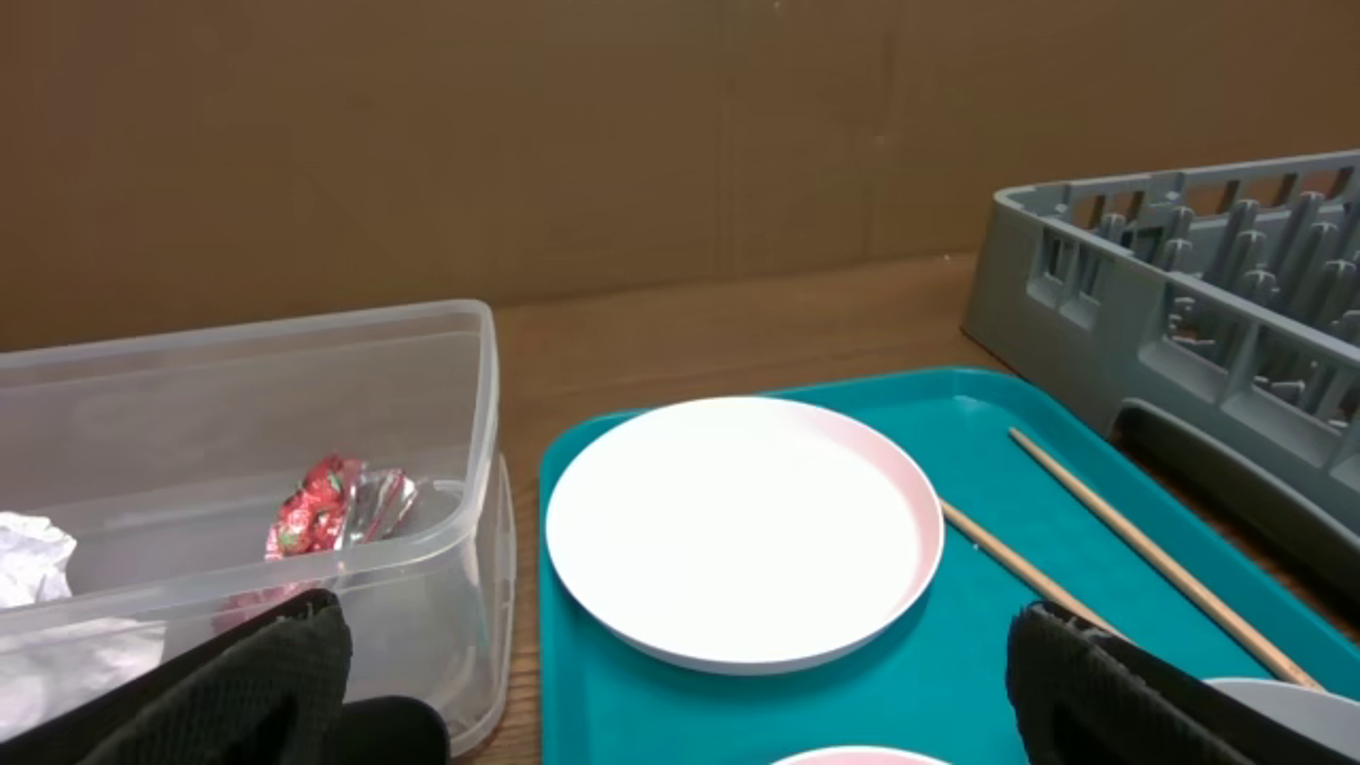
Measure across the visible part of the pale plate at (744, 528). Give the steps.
Real size ≈ 17.9 cm
Edges: (547, 535), (942, 535)
Apparent size = 942 - 547 = 395 px
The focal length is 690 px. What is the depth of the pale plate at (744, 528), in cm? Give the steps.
Depth = focal length × real size / apparent size = 690 × 17.9 / 395 = 31.3 cm
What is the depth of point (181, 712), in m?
0.064
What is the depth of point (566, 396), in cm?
46.9
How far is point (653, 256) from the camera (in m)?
0.609
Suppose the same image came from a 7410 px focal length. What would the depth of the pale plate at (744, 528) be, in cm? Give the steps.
Depth = focal length × real size / apparent size = 7410 × 17.9 / 395 = 335.8 cm
